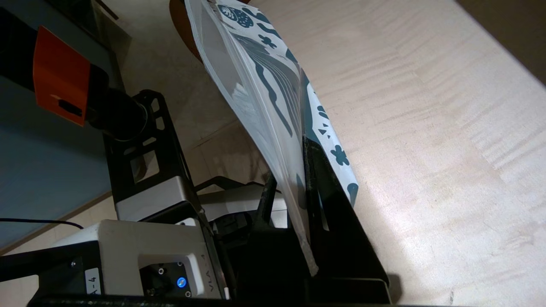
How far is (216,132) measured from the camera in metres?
1.250

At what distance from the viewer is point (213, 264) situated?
482 mm

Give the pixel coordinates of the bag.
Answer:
(256, 85)

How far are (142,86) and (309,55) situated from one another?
1.422 m

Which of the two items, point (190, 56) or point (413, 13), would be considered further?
point (190, 56)

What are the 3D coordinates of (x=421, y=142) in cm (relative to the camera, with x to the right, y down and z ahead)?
(13.9, -1.0, 25.6)

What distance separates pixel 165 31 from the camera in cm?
156.8

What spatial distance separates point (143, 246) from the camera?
318 millimetres

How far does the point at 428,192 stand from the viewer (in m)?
0.241

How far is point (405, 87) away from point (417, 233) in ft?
0.466

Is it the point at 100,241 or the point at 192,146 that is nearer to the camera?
the point at 100,241

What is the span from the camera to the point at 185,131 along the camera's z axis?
130.8 cm

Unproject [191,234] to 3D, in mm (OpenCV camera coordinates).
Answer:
(-137, 136, 455)

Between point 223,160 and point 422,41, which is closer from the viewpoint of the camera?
point 422,41

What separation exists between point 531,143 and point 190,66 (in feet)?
4.691

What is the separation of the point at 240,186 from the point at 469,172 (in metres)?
0.697

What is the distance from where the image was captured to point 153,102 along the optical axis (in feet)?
2.008

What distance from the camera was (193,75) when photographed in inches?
55.06
